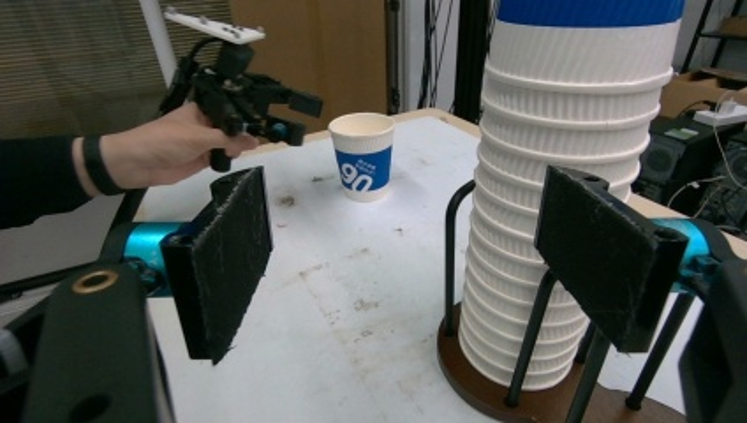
Could you tell me how long the cup is in the real world? Tell me briefly. My estimate is 11.1 centimeters.
the cup, width
Tell me briefly. It's about 6.2 centimeters across.
What distance separates the cup from the camera? Tell me briefly. I'd say 44.9 centimeters.
